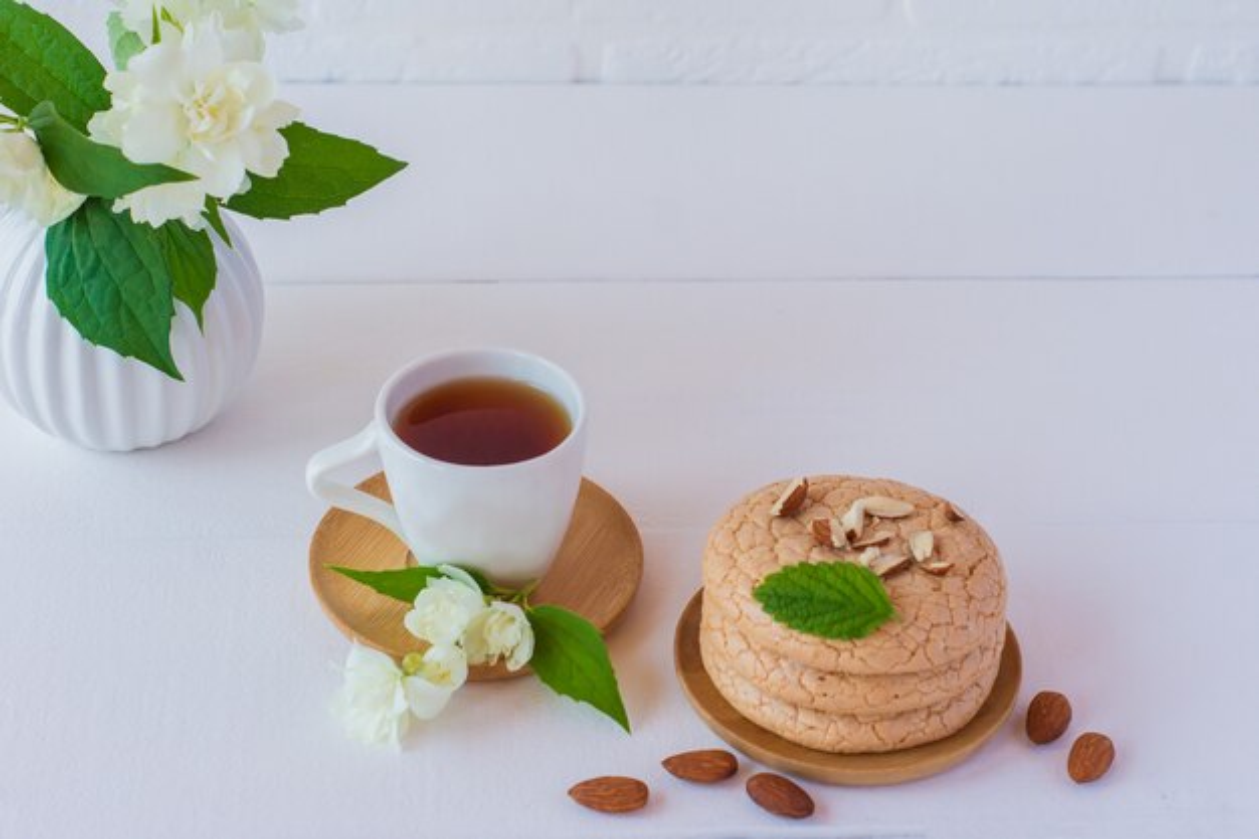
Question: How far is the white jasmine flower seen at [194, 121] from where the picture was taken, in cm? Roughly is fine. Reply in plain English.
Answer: Looks like 78 centimetres.

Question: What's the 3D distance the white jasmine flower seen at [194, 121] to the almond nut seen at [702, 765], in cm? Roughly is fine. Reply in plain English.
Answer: About 24 centimetres.

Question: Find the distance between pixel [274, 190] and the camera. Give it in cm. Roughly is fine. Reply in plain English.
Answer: Roughly 84 centimetres from the viewpoint.

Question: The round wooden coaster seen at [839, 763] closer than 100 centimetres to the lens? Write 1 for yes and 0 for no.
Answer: 1

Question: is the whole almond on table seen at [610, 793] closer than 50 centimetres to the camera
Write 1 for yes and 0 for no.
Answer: 0

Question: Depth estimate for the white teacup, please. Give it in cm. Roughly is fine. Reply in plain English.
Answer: The white teacup sits about 80 centimetres away.

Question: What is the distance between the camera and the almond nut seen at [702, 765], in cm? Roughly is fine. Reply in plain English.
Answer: I'd say 78 centimetres.

